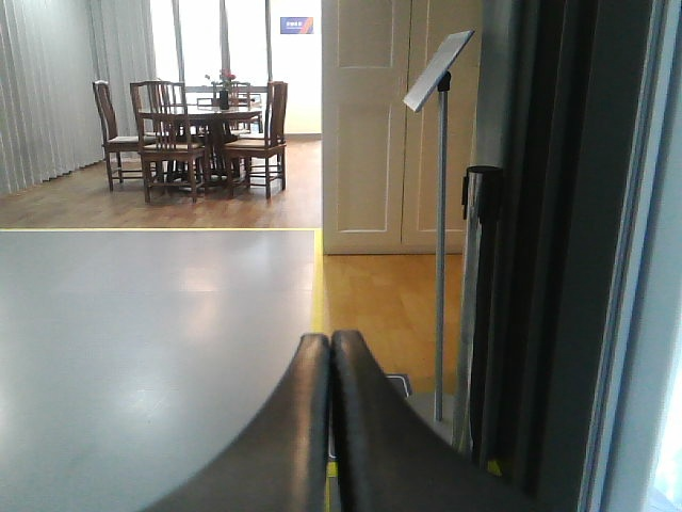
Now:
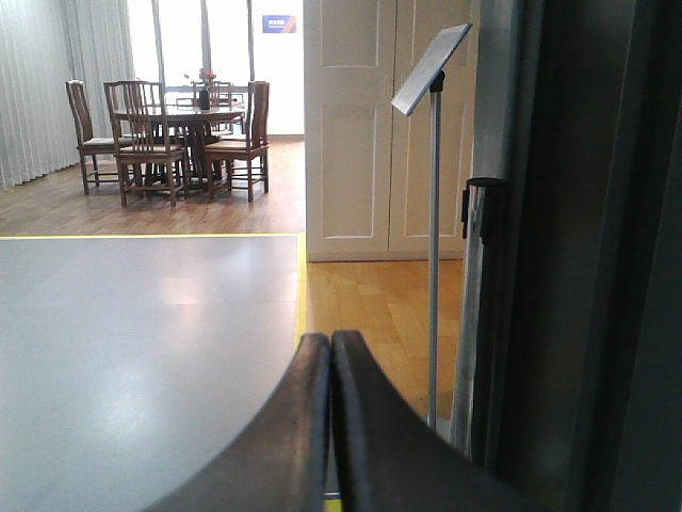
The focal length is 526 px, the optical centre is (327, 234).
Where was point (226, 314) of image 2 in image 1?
[246, 301]
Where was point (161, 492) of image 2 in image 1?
[189, 456]
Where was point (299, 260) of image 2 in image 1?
[316, 253]
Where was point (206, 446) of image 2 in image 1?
[229, 417]
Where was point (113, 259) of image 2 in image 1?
[138, 251]
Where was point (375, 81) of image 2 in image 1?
[389, 81]
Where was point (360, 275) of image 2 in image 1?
[373, 267]
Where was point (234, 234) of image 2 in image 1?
[253, 228]
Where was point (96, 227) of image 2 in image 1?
[121, 221]
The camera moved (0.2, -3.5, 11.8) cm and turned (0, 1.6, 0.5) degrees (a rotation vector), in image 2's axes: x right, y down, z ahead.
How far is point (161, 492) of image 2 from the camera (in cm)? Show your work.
Match in image 1: (189, 456)
Lens distortion: small
With the camera's turn undone = (189, 456) rotated by (0, -1.6, -0.5) degrees = (175, 459)
Disparity in y = 459 - 492 = -33 px
Pixels from centre = 459 - 234 = 225 px
Depth = (focal length × move down - pixels from centre × move ahead) / disparity = (526 × (-3.5) - 225 × 11.8) / (-33) = (-1841 - 2655) / (-33) = -4496 / (-33) = 136.2 cm
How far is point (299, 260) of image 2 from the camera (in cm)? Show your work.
Match in image 1: (316, 253)
Lens distortion: small
With the camera's turn undone = (316, 253) rotated by (0, -1.6, -0.5) degrees = (301, 253)
Disparity in y = 253 - 260 = -7 px, too small to triangulate
Estimated depth ≈ 280.2 cm
